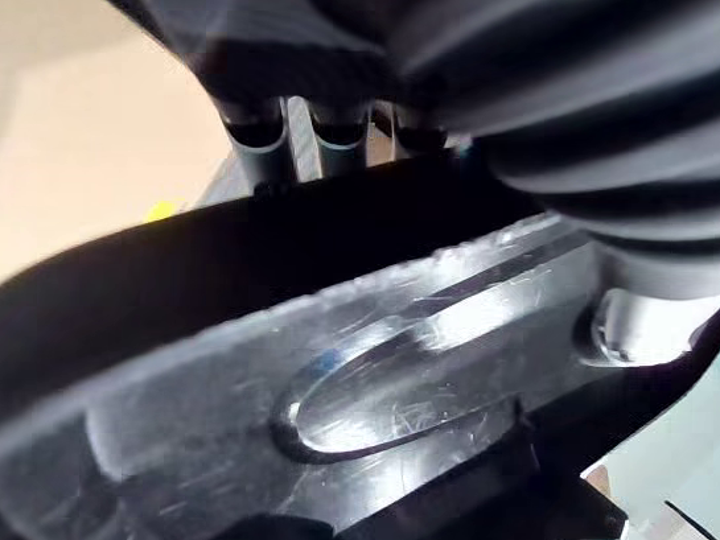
point column 383, row 287 or point column 515, row 303 nearer camera	Point column 383, row 287.
farther of point column 38, row 481 and point column 280, row 425	Point column 280, row 425.
point column 280, row 425 ↔ point column 212, row 77 distance	8 centimeters.
point column 38, row 481 → point column 500, row 67 length	9 centimeters.
point column 500, row 67 distance to camera	5 centimeters.
estimated depth of point column 212, row 77	8 centimeters.
depth at point column 36, row 524	6 centimeters.
distance from point column 383, row 287 to point column 515, row 303	6 centimeters.
